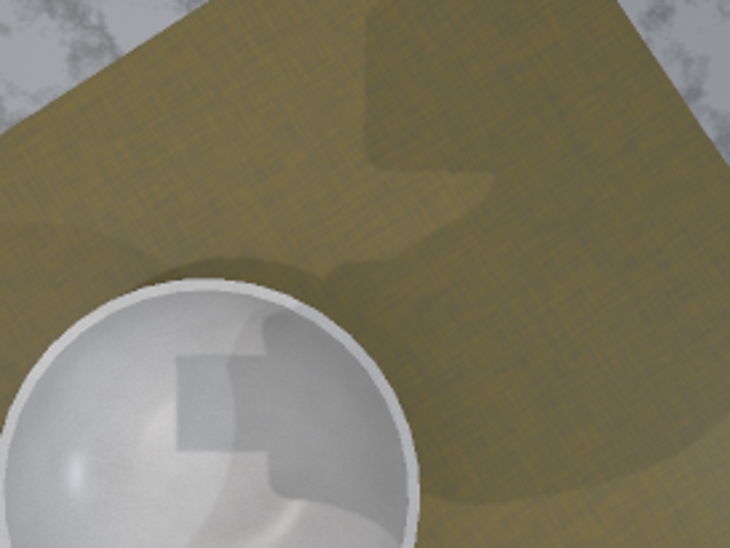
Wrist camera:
From where the picture was taken, the spot at pixel column 680, row 265 is about 23.1 cm away.
The distance between the lens and the bowl seen at column 207, row 493 is 19.9 cm.
The camera is separated from the spot at pixel column 239, row 268 by 20.6 cm.
